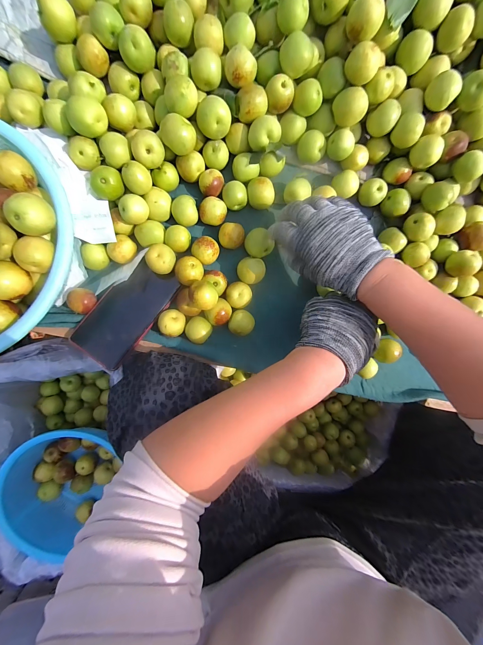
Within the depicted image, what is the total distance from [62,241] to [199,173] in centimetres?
19.0

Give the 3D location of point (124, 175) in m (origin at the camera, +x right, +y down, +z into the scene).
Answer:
(-0.141, -0.176, 0.307)

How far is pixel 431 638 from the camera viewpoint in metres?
0.18

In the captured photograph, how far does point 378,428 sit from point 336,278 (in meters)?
0.46

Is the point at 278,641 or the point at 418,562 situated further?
the point at 418,562

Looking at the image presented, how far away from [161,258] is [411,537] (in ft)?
1.78

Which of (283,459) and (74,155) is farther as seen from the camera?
(283,459)

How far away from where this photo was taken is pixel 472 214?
37.1 cm

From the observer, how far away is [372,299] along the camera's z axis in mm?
262

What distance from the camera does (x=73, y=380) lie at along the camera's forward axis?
0.58m

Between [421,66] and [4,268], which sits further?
[421,66]

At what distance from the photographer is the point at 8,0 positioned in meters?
0.32

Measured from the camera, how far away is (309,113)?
1.075ft

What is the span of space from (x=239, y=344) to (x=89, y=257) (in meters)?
0.24

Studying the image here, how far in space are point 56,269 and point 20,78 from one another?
261 mm

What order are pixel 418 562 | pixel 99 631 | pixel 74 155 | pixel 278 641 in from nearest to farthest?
pixel 99 631 → pixel 278 641 → pixel 74 155 → pixel 418 562

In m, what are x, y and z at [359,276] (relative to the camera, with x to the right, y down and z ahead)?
(0.120, -0.047, 0.261)

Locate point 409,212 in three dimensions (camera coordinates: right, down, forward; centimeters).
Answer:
(24.7, -16.1, 37.5)

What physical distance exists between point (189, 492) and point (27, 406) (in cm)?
54.6

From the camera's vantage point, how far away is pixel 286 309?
1.288ft

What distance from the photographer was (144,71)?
30.5 cm

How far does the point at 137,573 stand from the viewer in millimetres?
164

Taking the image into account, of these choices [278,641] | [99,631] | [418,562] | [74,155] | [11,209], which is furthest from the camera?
[418,562]
